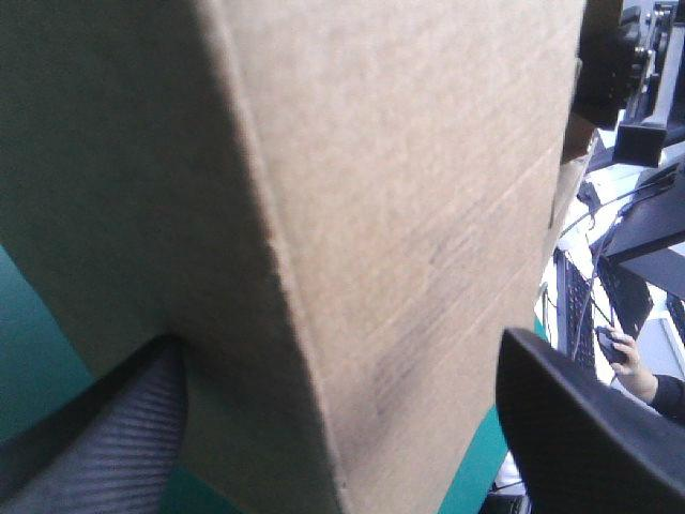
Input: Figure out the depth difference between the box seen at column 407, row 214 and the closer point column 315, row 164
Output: 2.9 centimetres
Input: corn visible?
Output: No
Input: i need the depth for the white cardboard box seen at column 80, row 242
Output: No white cardboard box in view
